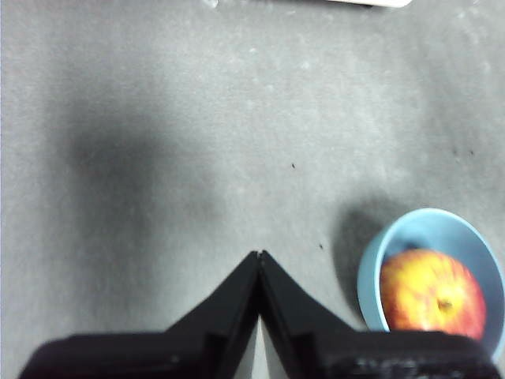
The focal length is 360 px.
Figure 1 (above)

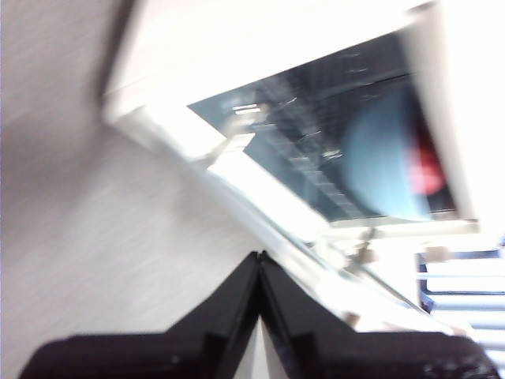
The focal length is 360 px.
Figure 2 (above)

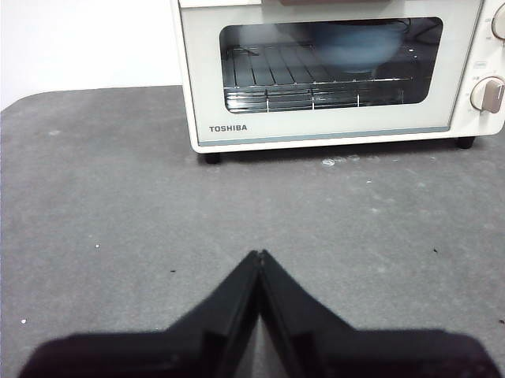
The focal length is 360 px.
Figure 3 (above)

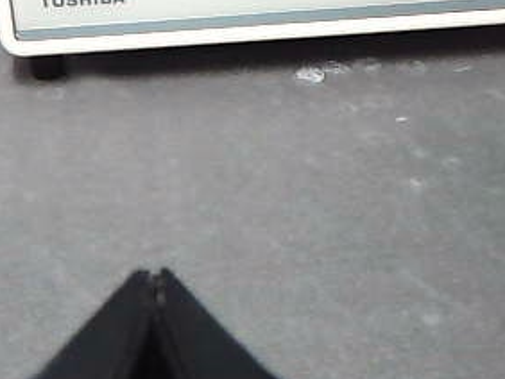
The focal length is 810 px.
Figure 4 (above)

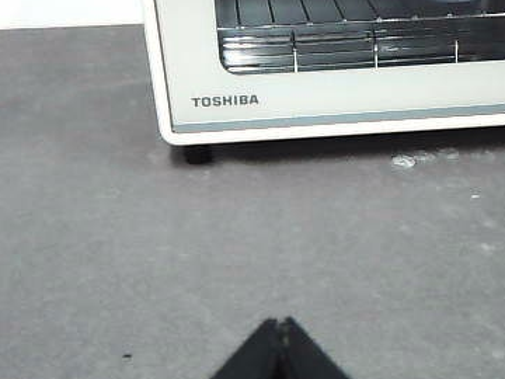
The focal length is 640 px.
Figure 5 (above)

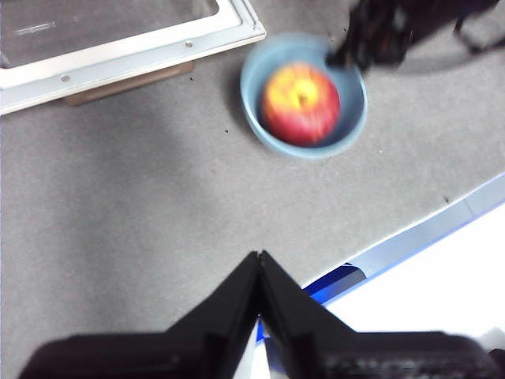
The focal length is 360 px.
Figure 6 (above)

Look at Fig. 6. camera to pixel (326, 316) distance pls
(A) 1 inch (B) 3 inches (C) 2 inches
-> B
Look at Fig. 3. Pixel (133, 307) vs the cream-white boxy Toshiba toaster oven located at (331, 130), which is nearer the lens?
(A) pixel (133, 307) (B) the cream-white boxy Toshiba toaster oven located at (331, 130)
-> A
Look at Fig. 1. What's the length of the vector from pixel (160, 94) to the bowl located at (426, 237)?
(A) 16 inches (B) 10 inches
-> B
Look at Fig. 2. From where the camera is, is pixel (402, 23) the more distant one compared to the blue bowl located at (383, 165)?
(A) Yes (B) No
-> B
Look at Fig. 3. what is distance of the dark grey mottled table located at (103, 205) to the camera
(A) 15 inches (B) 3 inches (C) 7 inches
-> A
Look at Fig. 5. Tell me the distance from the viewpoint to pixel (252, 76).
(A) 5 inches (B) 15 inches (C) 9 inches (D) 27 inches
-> B
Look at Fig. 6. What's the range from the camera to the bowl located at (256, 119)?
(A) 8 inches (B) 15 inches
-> B
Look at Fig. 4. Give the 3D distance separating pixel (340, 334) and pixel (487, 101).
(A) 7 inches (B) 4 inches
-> A
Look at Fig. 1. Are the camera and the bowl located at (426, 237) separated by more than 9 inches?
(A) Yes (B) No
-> A
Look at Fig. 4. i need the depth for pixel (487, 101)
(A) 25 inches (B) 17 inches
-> B
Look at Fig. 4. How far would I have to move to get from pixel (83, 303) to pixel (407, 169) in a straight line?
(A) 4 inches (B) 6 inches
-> B
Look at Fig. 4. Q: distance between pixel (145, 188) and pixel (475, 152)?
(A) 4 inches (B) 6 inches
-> B
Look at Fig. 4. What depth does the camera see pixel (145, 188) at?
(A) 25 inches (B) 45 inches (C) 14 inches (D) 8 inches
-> C
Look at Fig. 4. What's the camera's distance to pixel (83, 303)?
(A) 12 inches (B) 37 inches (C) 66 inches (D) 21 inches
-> A
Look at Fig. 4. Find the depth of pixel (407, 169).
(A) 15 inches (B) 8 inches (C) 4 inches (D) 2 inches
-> A
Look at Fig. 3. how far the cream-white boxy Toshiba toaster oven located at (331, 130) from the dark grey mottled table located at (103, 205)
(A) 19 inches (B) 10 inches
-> B
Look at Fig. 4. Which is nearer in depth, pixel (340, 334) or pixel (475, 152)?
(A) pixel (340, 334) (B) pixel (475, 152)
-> A
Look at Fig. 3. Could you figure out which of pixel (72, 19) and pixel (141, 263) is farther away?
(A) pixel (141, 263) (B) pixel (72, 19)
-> B
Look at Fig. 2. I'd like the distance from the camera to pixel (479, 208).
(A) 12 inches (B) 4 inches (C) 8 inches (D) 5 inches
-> A
